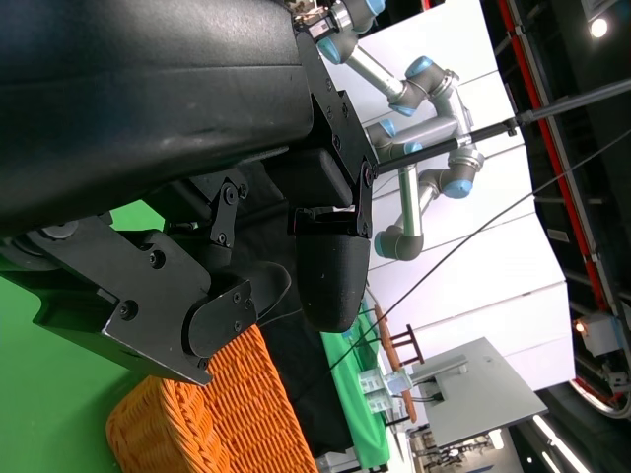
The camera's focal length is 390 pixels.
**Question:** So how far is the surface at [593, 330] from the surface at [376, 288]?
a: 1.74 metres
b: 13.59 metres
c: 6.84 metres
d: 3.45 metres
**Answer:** d: 3.45 metres

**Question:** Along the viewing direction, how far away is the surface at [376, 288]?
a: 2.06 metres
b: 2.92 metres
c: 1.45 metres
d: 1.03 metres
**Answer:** a: 2.06 metres

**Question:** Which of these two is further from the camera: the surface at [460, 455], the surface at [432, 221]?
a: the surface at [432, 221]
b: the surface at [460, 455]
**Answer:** b: the surface at [460, 455]

